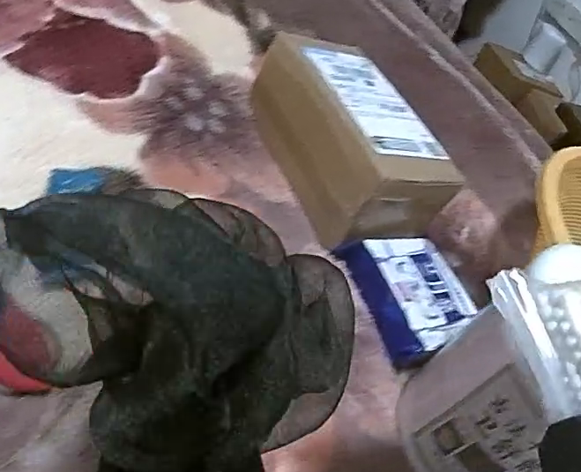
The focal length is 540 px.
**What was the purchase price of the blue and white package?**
The photo cannot show this.

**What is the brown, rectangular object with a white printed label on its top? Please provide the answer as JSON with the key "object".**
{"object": "cardboard box"}

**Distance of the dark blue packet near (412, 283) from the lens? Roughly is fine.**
15in

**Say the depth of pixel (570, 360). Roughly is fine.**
5in

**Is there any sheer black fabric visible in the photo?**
Yes, there is.

